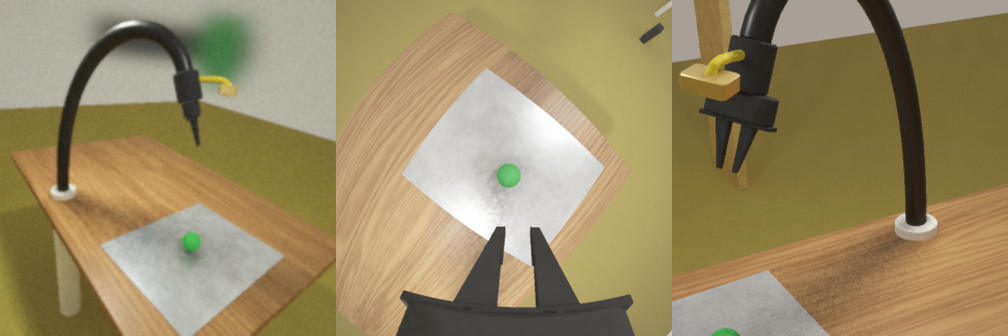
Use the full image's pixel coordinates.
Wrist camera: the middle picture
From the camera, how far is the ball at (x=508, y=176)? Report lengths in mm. The depth is 396 mm.
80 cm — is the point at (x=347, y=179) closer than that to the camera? Yes
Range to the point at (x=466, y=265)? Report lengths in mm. The depth is 448 mm.
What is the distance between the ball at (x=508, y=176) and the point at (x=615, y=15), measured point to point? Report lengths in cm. Estimated: 204.0 cm.
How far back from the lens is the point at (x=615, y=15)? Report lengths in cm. Looks like 113.5 cm.
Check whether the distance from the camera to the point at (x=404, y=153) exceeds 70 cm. No
